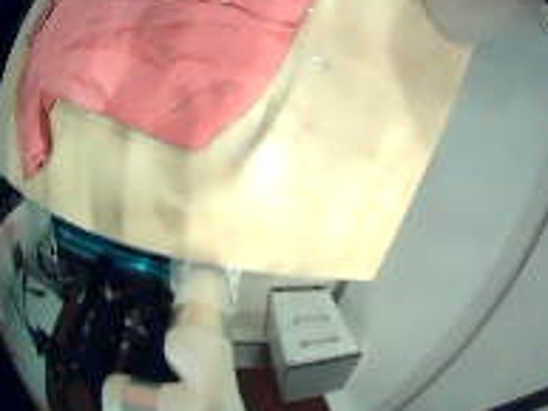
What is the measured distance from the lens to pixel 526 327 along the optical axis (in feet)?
0.874

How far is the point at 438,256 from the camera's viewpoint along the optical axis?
63.7 cm

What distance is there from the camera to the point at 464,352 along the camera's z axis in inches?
17.72

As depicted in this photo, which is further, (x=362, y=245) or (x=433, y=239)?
(x=433, y=239)

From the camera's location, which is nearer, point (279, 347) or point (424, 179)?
point (424, 179)

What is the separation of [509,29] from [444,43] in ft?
0.446

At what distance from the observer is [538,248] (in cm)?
28.1

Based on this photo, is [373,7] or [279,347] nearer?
[373,7]

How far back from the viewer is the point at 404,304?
2.497 ft

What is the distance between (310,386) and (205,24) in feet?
4.709

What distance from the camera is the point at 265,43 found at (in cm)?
24.2

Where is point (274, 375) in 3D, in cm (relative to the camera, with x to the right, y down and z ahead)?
(-10.2, 121.9, 134.7)

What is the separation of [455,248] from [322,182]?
64.3cm

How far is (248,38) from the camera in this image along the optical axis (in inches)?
9.35

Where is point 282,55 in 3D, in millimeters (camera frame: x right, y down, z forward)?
(-3, -198, 252)

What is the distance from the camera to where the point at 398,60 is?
0.256m

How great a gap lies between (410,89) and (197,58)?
331mm

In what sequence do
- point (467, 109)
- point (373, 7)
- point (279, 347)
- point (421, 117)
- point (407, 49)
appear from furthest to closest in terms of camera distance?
point (279, 347) → point (467, 109) → point (421, 117) → point (407, 49) → point (373, 7)

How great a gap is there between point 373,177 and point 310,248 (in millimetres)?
169

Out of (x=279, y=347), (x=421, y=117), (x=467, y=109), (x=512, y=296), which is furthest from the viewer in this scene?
(x=279, y=347)

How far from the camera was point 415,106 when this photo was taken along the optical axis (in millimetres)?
287

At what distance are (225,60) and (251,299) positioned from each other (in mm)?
1342

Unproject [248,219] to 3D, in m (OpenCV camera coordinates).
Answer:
(-0.040, 0.022, 0.346)
